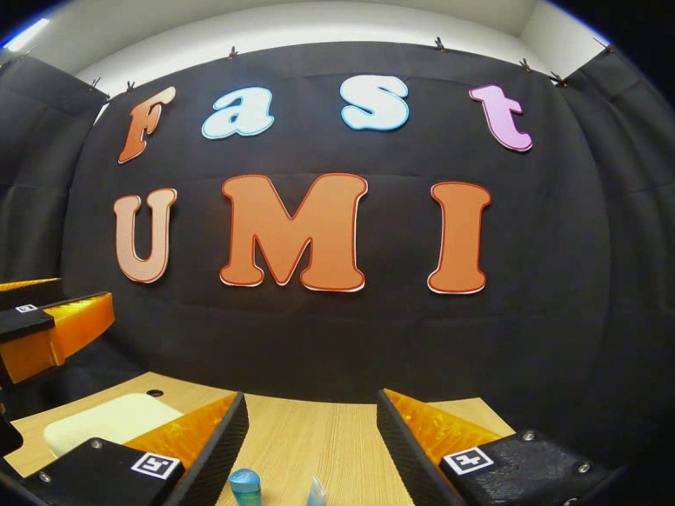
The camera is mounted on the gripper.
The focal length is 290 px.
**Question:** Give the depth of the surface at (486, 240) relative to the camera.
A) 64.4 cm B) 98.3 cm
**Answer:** A

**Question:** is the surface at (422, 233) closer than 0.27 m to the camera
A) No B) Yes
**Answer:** A

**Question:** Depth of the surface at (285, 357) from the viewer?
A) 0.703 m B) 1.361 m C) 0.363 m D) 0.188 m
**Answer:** A

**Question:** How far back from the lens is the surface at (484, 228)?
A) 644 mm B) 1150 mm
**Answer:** A

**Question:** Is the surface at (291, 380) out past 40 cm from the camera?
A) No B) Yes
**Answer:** B

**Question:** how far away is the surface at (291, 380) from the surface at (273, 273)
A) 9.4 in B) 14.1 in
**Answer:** B

